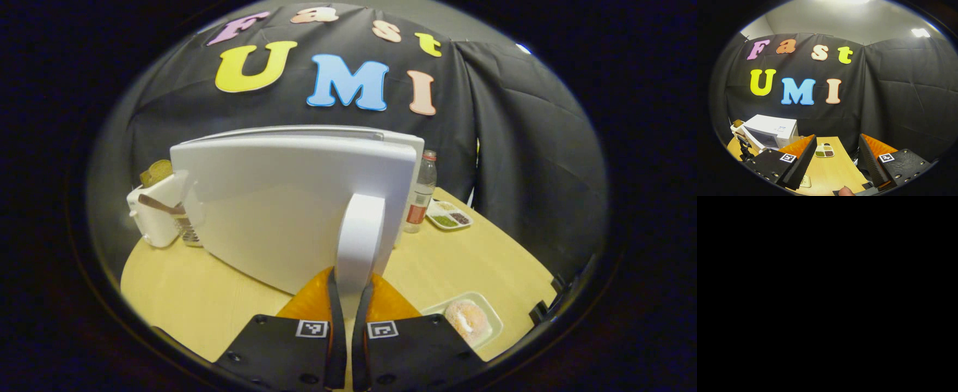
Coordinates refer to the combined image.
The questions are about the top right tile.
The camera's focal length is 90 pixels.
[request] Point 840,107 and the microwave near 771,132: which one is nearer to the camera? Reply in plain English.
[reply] I'd say the microwave near 771,132.
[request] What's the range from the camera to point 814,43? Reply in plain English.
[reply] It's 78.1 centimetres away.
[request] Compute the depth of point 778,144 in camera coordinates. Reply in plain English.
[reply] 39.9 centimetres from the camera.
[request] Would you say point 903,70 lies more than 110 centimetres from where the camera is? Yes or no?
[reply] No.
